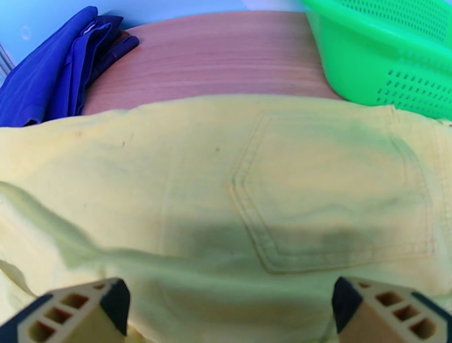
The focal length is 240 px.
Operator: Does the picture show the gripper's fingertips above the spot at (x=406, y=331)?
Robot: yes
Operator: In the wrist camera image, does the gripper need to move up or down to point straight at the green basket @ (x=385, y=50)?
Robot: up
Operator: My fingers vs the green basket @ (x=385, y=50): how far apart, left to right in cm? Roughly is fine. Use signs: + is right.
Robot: +9
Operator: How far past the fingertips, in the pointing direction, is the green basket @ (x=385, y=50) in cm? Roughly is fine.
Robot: 7
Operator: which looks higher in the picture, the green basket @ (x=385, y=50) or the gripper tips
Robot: the green basket @ (x=385, y=50)
